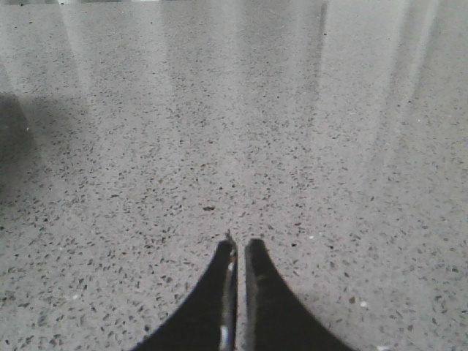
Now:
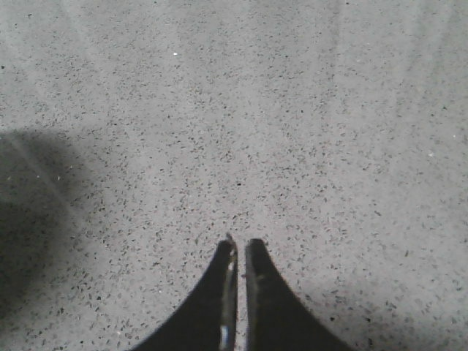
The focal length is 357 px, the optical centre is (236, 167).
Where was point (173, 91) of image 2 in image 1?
[157, 76]
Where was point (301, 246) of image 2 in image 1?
[268, 190]
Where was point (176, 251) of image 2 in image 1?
[138, 189]
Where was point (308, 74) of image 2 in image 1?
[286, 74]
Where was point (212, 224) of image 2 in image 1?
[179, 170]
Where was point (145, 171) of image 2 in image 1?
[118, 129]
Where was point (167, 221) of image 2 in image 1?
[133, 166]
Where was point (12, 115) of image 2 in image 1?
out of view
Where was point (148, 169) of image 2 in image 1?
[121, 128]
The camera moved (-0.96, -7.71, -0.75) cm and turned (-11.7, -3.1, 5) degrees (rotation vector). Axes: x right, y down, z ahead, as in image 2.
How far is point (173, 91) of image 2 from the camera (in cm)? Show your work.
Same point in image 1: (157, 76)
Lens distortion: small
Without the rotation = (157, 76) rotated by (11.7, 3.1, -5) degrees = (161, 2)
Shift in y = 2 - 91 = -89 px
Pixels from centre = 2 - 167 = -165 px
Depth = (focal length * move down - pixels from centre * move ahead) / shift = (357 * (-7.71) - (-165) * (-0.75)) / (-89) = (-2752.47 - 123.75) / (-89) = -2876.22 / (-89) = 32.3 cm
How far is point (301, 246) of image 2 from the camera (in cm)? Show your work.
Same point in image 1: (268, 190)
Lens distortion: small
Without the rotation = (268, 190) rotated by (11.7, 3.1, -5) degrees = (287, 113)
Shift in y = 113 - 246 = -133 px
Pixels from centre = 113 - 167 = -54 px
Depth = (focal length * move down - pixels from centre * move ahead) / shift = (357 * (-7.71) - (-54) * (-0.75)) / (-133) = (-2752.47 - 40.5) / (-133) = -2792.97 / (-133) = 21.0 cm
